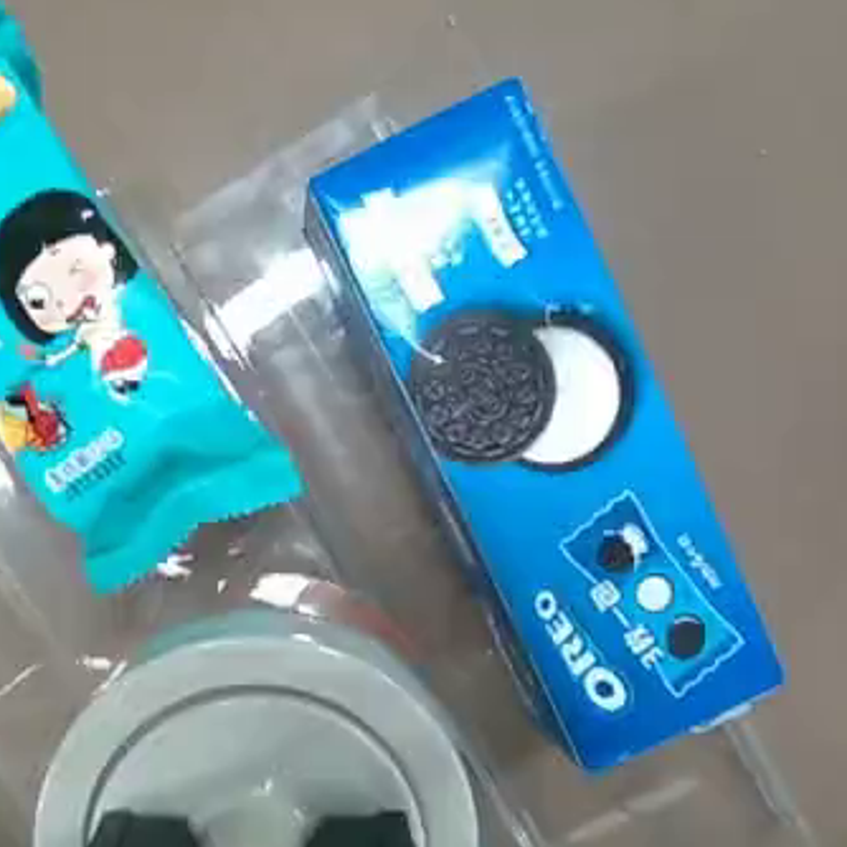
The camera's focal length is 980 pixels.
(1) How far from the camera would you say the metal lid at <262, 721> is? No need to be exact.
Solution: I'd say 16 centimetres.
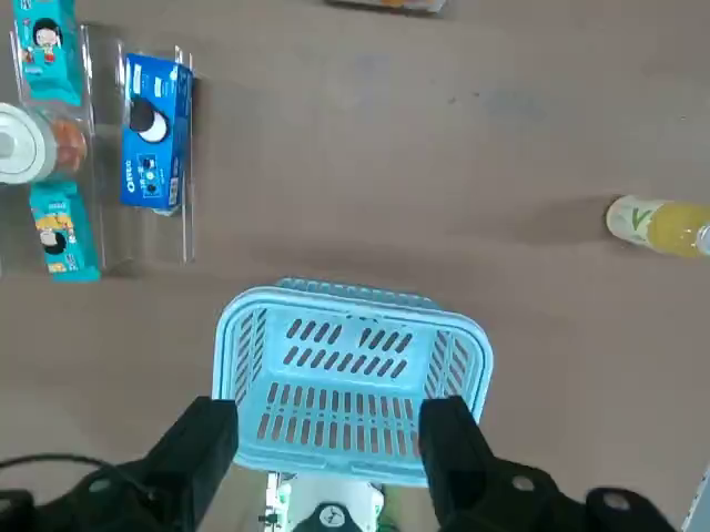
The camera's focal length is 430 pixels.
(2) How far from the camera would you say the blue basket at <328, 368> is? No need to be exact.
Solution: I'd say 69 centimetres.
